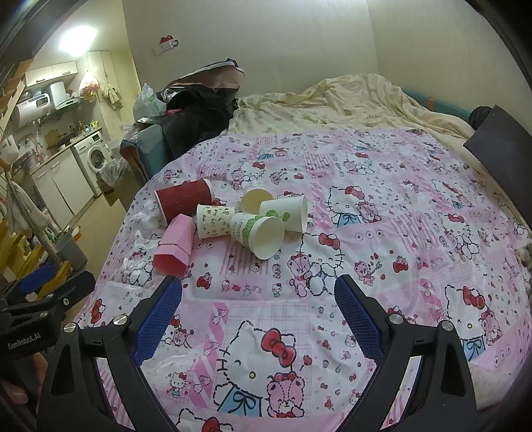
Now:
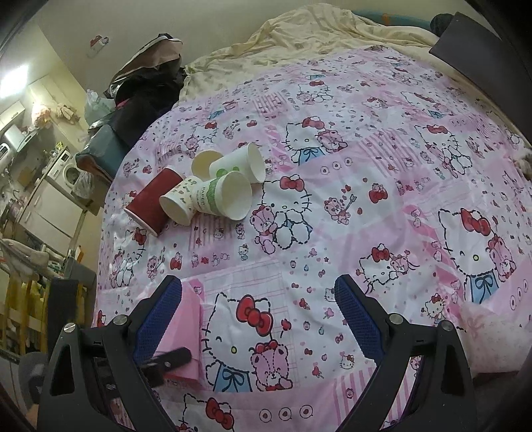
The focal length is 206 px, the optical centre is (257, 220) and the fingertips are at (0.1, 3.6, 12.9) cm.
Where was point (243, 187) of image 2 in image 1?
[278, 232]
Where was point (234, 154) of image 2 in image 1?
[286, 201]
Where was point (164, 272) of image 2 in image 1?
[187, 287]
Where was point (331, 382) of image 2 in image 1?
[339, 415]
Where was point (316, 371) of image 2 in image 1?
[328, 404]
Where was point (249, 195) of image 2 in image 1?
[280, 241]
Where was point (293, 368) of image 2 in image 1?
[307, 399]
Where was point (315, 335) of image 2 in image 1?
[332, 373]
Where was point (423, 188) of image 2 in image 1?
[436, 267]
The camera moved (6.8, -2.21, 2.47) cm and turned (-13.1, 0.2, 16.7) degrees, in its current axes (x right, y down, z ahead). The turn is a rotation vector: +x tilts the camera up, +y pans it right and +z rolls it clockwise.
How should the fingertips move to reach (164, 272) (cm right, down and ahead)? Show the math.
Match in image 1: (187, 287)
Lens distortion: too large to triangulate
Depth ≈ 32.2 cm
Right of the camera ≈ -16.3 cm
Down from the camera ≈ 9.1 cm
Offset = (right, down, depth) - fingertips = (-16.3, 9.1, 32.2) - (0.1, 3.6, 12.9) = (-16.4, 5.5, 19.3) cm
Is that point where the fingertips would close? no
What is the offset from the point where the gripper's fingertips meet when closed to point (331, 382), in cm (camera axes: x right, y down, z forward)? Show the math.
Match in image 1: (339, 415)
Lens distortion: too large to triangulate
Depth ≈ 15.2 cm
Right of the camera ≈ 7.6 cm
Down from the camera ≈ 16.7 cm
Offset = (right, down, depth) - fingertips = (7.6, 16.7, 15.2) - (0.1, 3.6, 12.9) = (7.5, 13.1, 2.3) cm
Is that point where the fingertips would close? no
